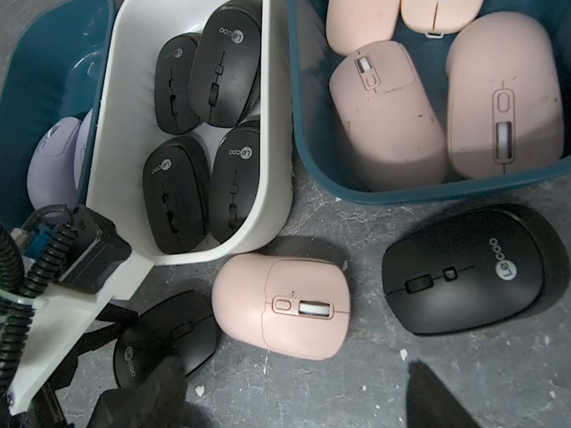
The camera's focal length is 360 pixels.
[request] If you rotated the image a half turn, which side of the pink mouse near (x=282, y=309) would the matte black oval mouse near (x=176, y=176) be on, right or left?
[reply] right
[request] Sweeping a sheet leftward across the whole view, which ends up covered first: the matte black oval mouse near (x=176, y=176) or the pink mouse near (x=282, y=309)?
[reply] the pink mouse
